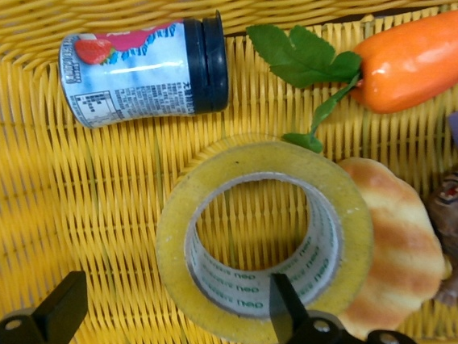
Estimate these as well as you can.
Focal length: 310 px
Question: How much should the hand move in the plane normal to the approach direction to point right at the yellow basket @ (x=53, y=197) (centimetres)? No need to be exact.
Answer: Move 9 centimetres to the left and 3 centimetres up.

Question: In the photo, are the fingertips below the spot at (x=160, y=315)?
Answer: No.

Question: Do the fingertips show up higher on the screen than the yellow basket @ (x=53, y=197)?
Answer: No.

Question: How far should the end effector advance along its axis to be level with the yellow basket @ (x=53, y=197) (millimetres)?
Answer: The yellow basket @ (x=53, y=197) is 51 millimetres ahead.

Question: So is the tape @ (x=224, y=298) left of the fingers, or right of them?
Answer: My answer: right.

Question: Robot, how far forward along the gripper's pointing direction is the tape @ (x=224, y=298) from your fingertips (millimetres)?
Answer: 11 millimetres along the approach axis.

